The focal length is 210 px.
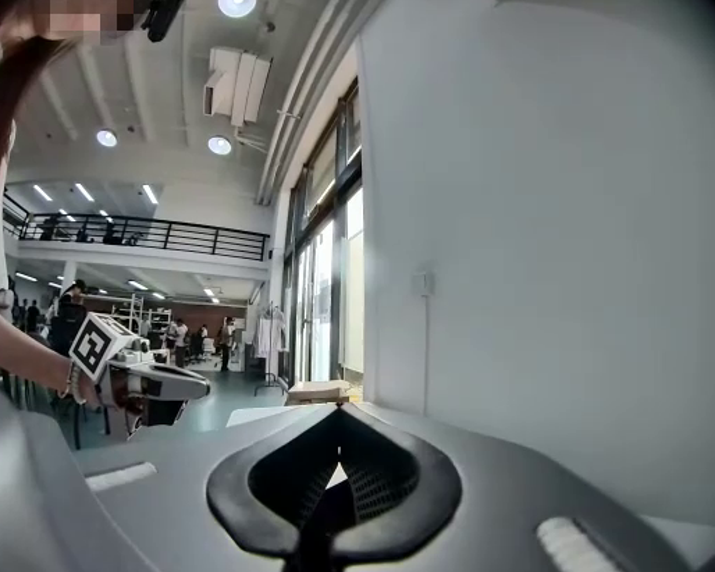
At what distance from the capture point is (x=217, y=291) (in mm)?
5289

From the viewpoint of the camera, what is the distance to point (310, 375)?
263.1 centimetres

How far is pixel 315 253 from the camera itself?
292.7cm

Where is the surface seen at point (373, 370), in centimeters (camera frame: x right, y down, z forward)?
(8.3, 41.3, 97.4)

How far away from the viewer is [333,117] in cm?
309.6

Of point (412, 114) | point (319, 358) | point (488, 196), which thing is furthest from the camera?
point (319, 358)

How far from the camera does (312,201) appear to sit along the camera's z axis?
377.9cm

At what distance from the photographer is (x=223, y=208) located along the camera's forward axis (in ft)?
15.766

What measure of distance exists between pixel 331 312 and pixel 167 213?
5.428 meters

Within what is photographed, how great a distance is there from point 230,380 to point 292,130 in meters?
5.187

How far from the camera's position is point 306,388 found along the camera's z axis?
3.143ft

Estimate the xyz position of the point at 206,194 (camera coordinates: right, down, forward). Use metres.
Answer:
(-3.929, -2.517, 4.533)

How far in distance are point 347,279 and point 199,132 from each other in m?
5.411

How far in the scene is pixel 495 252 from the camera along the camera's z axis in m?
0.561

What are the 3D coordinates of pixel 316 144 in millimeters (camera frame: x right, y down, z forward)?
(-750, -2792, 3651)

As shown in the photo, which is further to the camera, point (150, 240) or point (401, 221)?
point (150, 240)

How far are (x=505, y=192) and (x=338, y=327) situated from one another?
1.750 meters

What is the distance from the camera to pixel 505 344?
1.643ft

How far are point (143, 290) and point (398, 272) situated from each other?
7.239m

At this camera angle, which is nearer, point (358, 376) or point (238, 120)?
point (358, 376)

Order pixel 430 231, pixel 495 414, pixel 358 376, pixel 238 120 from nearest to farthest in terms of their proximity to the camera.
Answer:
pixel 495 414 → pixel 430 231 → pixel 358 376 → pixel 238 120

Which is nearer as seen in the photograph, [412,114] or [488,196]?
[488,196]

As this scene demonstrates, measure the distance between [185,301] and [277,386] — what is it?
3.884 metres
